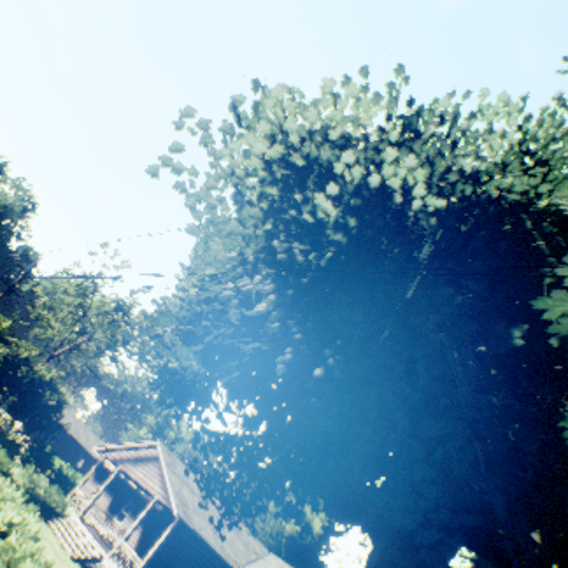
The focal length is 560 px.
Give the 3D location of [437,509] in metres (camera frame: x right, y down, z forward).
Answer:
(3.22, 4.91, 12.87)

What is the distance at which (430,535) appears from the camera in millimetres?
11476

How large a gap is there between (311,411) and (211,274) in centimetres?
570

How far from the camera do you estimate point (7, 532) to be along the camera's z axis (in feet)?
49.6

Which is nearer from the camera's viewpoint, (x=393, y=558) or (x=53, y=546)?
(x=393, y=558)

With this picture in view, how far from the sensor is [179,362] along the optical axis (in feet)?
52.1

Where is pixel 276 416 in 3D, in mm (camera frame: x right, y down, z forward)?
(-273, 3165, 13522)

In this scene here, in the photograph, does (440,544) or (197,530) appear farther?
(197,530)

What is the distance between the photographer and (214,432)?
1708cm

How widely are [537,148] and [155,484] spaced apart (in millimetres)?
22700

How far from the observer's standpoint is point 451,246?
462 inches

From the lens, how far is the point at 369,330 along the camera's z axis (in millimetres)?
10145

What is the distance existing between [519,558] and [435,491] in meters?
3.31

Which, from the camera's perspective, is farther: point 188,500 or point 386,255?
point 188,500

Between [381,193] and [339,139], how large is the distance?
1.34 meters

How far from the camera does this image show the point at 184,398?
15537 millimetres

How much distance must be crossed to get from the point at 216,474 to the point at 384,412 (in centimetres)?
718

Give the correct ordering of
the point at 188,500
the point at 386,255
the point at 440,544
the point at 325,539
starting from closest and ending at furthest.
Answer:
the point at 386,255, the point at 440,544, the point at 188,500, the point at 325,539

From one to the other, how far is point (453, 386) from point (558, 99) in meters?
7.74

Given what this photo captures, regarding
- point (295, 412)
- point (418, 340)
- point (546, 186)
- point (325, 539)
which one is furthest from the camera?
point (325, 539)

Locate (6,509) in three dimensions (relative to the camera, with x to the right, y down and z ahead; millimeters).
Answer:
(-8426, 6827, 15910)

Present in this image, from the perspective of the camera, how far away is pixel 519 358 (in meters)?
13.8

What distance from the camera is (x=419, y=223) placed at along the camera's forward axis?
11208mm
